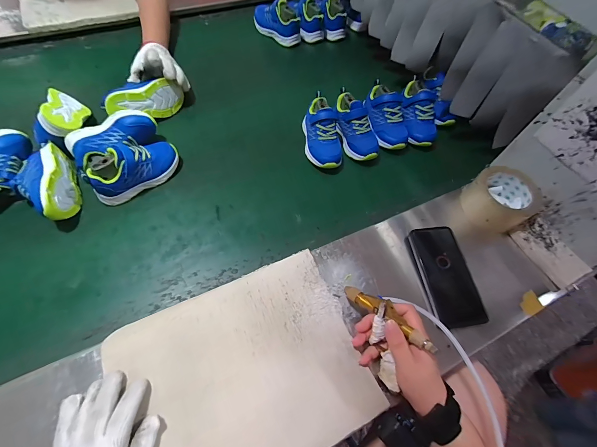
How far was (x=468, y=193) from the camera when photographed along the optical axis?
20.78 inches

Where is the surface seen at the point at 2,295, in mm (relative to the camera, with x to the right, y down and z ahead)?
(-438, 107, 429)

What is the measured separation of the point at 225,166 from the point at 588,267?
63.8cm

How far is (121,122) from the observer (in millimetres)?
531

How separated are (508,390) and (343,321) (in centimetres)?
98.3

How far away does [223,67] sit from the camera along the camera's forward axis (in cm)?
73.5

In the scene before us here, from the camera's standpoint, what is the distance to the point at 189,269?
47.0 centimetres

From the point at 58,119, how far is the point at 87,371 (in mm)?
417

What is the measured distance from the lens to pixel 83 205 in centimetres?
51.2

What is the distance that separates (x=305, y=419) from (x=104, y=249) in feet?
1.285

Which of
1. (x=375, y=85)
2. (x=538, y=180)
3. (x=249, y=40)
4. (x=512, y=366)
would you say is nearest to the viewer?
(x=538, y=180)

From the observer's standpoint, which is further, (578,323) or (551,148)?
(578,323)

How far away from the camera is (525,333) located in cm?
105.4

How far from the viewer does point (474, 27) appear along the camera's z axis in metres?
0.526

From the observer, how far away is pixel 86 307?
428mm

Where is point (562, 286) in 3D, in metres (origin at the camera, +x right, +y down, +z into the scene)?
(0.423, 0.102, 0.475)

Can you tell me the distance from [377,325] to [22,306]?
1.654 feet

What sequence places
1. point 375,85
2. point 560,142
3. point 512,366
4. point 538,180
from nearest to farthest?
point 560,142
point 538,180
point 375,85
point 512,366

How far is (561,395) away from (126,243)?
50.10 inches

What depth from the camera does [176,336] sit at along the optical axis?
0.389m

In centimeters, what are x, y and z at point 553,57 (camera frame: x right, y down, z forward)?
(36.8, -24.1, 43.8)

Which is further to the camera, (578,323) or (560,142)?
(578,323)

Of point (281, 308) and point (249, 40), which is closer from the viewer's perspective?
point (281, 308)
